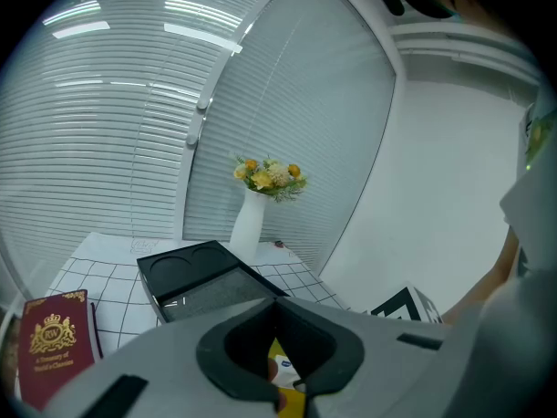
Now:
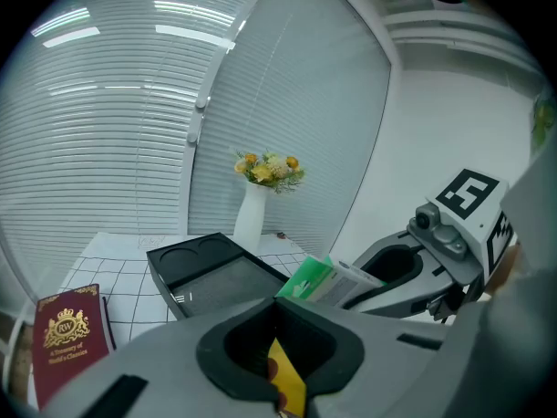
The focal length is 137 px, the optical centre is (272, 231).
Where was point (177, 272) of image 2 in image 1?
[168, 282]
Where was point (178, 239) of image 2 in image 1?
[171, 245]
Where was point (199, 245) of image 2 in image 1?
[192, 254]
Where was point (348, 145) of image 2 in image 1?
[350, 155]
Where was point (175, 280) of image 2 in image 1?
[165, 292]
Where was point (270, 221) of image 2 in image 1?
[268, 228]
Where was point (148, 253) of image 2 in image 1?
[138, 260]
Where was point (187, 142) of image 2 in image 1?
[186, 144]
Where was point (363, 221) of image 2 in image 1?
[362, 231]
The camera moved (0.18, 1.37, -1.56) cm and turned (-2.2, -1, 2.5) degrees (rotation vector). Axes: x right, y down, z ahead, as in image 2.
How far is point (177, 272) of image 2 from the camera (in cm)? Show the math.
Same point in image 1: (168, 282)
Lens distortion: too large to triangulate
Depth: about 21.9 cm
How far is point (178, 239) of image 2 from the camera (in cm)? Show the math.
Same point in image 1: (171, 245)
Lens distortion: too large to triangulate
Depth: about 43.3 cm
